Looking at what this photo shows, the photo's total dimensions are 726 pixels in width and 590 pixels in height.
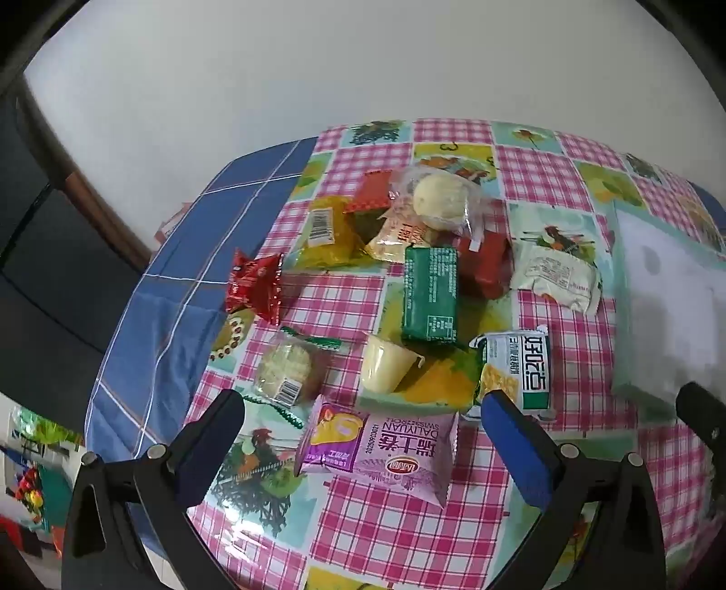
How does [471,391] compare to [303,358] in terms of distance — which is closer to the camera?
[471,391]

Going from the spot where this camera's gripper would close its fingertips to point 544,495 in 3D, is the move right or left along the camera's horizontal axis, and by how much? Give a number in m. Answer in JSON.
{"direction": "right", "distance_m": 0.052}

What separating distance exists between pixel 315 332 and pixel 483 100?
0.442 m

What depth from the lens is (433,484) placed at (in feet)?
0.436

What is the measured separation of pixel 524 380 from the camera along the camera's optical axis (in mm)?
157

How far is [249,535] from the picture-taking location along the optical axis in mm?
155

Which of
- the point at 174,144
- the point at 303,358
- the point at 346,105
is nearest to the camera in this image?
the point at 303,358

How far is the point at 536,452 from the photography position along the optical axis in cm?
6.3

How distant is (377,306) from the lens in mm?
245

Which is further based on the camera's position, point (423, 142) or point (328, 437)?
point (423, 142)

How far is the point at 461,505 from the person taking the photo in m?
0.143

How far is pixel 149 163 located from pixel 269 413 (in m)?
0.887

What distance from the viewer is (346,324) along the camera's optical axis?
24.4 centimetres

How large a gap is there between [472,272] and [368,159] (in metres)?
0.261

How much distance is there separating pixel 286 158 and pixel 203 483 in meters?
0.539

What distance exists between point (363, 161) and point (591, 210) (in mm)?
321

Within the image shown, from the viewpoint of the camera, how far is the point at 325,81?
369 millimetres

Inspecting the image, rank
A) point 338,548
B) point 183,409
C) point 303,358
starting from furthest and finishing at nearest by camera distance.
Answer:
1. point 183,409
2. point 303,358
3. point 338,548

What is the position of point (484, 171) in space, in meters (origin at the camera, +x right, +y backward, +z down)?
(0.157, -0.299, -0.179)

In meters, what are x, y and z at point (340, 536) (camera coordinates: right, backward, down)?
(-0.014, -0.145, 0.154)

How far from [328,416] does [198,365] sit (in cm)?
17.9

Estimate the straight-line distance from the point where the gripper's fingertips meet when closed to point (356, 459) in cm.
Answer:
5.5

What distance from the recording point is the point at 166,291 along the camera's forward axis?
34.9 cm

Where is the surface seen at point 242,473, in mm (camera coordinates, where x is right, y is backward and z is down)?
(-98, -187, 132)

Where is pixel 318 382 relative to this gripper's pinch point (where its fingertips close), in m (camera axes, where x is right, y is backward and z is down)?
(-0.034, -0.086, 0.021)

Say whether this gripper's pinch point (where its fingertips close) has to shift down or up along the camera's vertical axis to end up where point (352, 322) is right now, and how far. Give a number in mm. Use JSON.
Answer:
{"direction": "up", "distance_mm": 25}

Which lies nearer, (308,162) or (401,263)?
(401,263)
